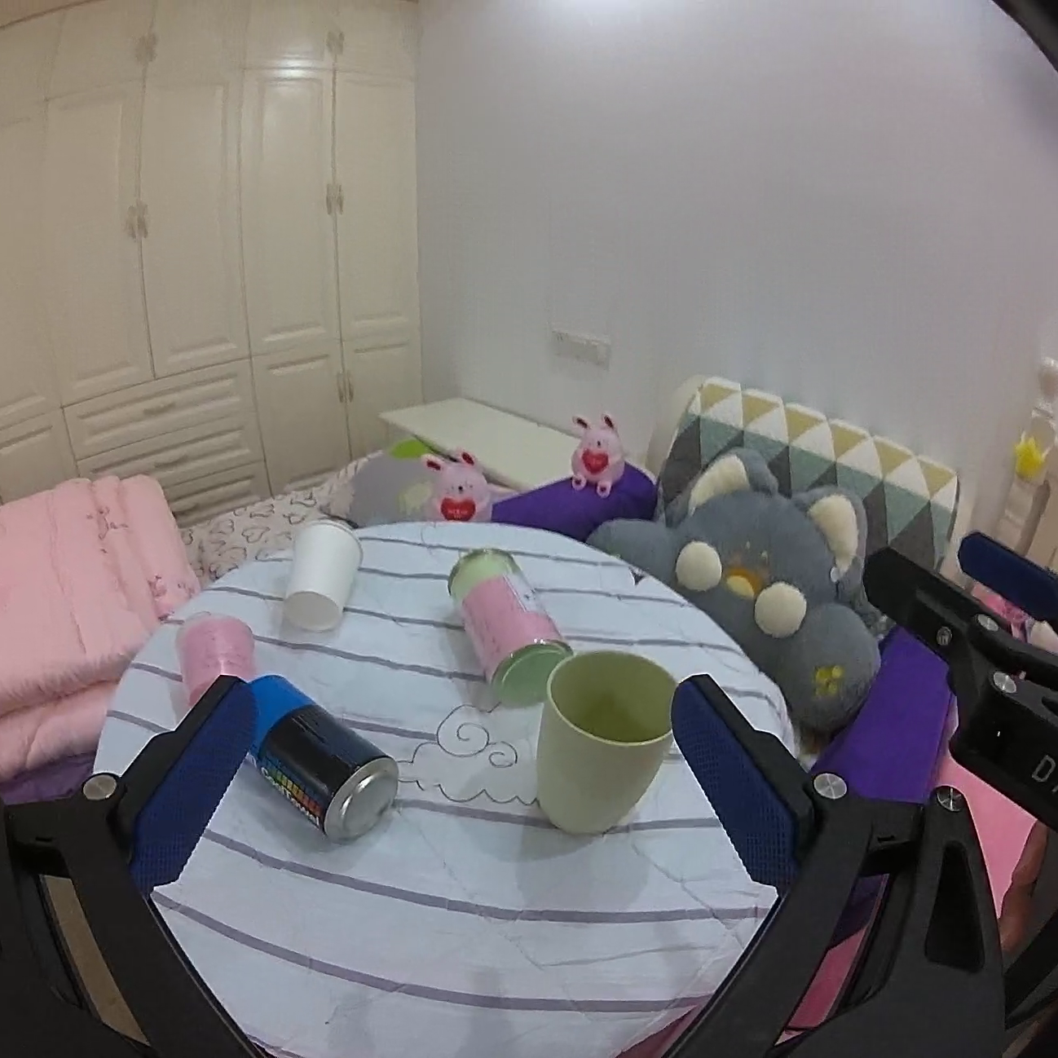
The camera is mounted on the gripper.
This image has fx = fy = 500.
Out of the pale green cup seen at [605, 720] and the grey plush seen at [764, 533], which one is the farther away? the grey plush
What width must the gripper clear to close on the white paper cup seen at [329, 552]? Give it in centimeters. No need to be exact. 6 cm
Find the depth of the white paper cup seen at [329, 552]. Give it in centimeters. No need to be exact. 45 cm
